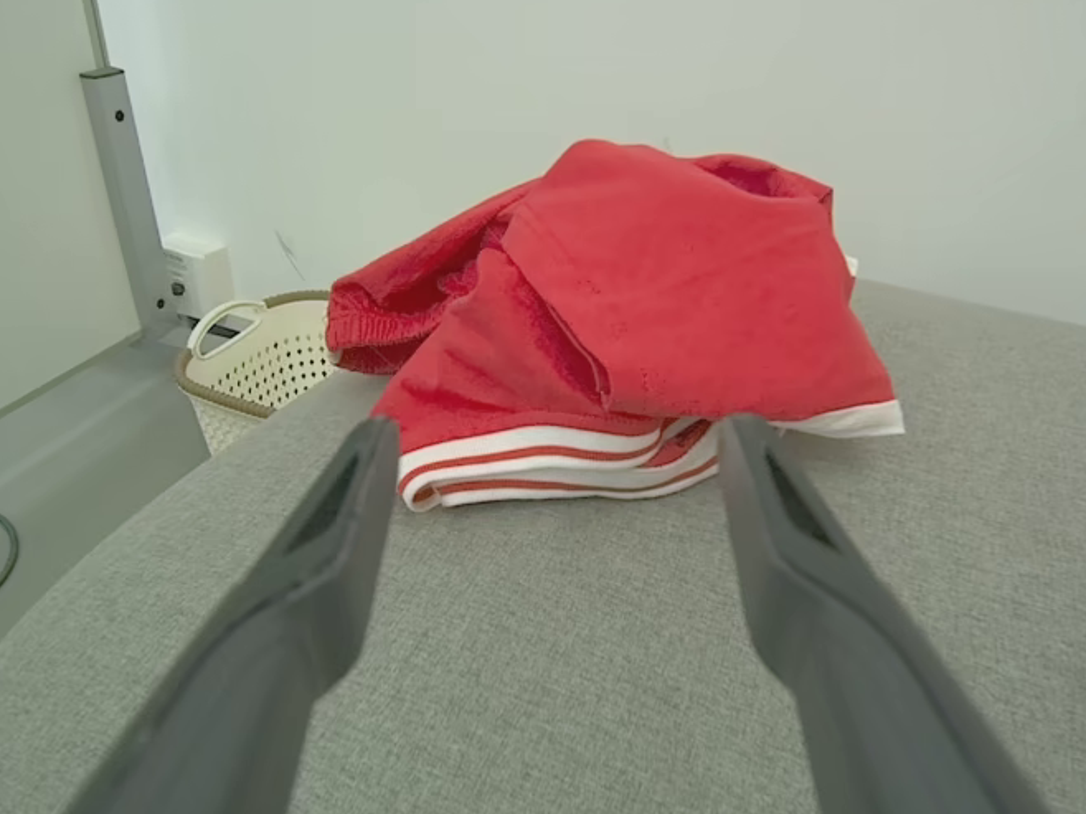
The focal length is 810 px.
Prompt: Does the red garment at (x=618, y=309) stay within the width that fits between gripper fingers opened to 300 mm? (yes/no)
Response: Yes.

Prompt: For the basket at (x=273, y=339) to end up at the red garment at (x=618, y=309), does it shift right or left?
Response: Right.

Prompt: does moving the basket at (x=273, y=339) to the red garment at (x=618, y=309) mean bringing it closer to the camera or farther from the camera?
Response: Closer.

